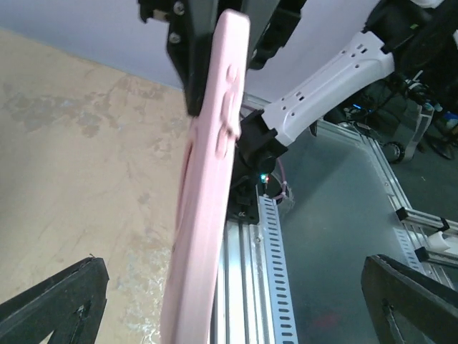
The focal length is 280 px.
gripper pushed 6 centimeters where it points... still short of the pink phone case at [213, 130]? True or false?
False
